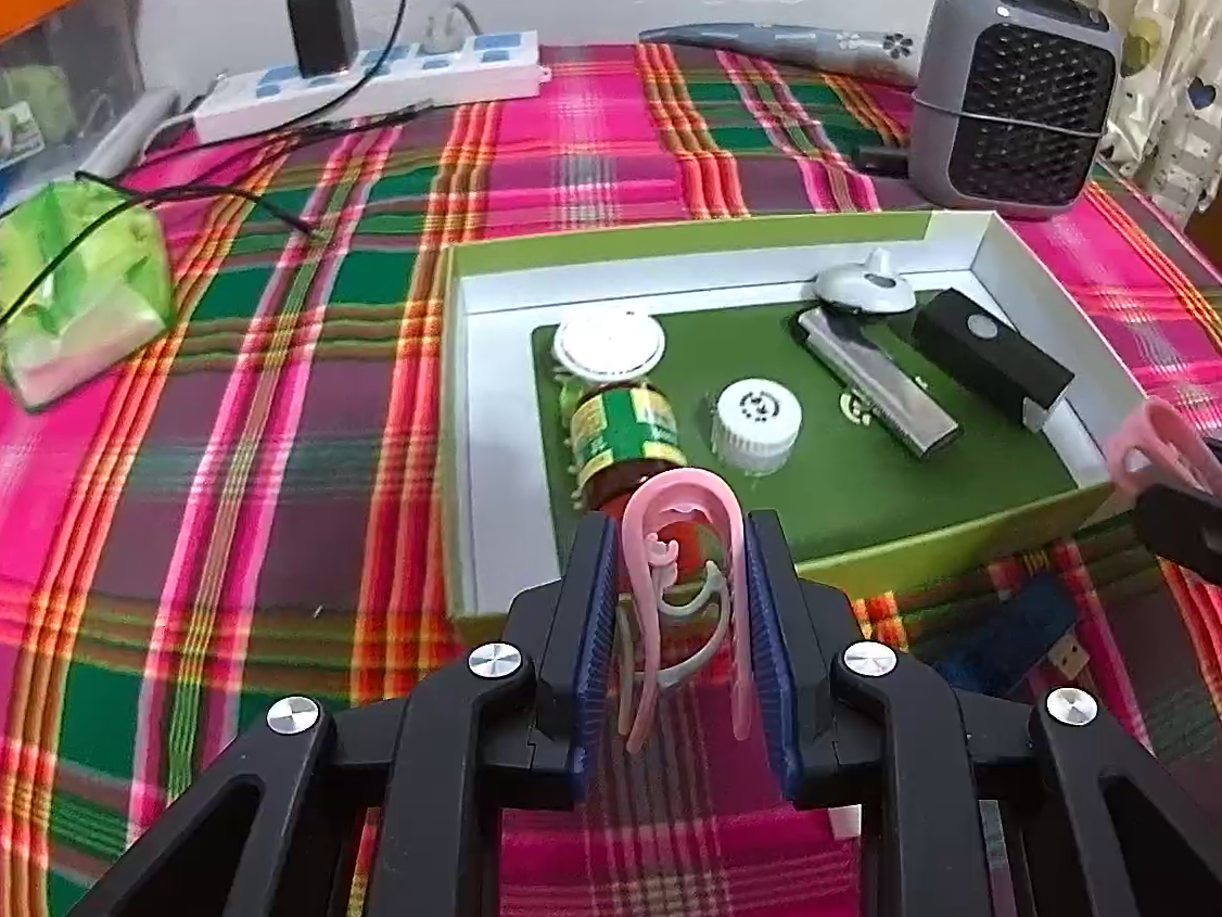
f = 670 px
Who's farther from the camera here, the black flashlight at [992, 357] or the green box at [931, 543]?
black flashlight
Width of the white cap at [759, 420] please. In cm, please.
2.7
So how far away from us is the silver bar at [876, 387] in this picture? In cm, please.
23.2
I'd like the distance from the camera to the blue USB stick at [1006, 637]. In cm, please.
16.0
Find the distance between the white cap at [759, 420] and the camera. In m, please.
0.205
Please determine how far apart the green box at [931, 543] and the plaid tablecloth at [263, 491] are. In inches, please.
8.2
